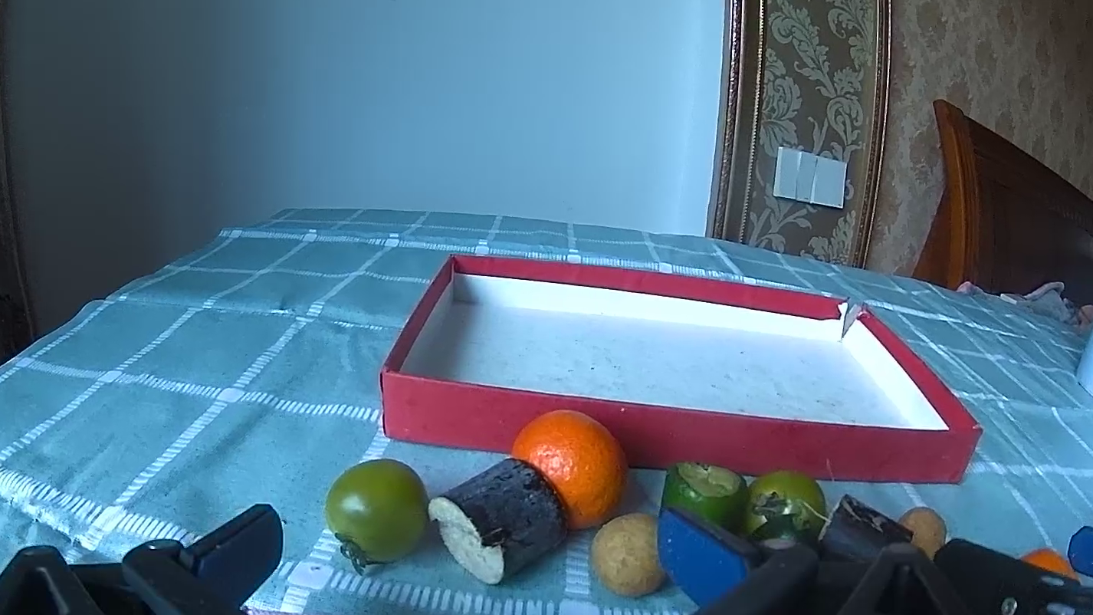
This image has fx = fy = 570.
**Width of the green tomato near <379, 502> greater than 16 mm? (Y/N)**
Y

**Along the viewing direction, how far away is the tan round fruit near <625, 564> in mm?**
It's roughly 170 mm from the lens.

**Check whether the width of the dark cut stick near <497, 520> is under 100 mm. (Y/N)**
Y

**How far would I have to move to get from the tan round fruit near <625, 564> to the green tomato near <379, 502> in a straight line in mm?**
About 81 mm apart.

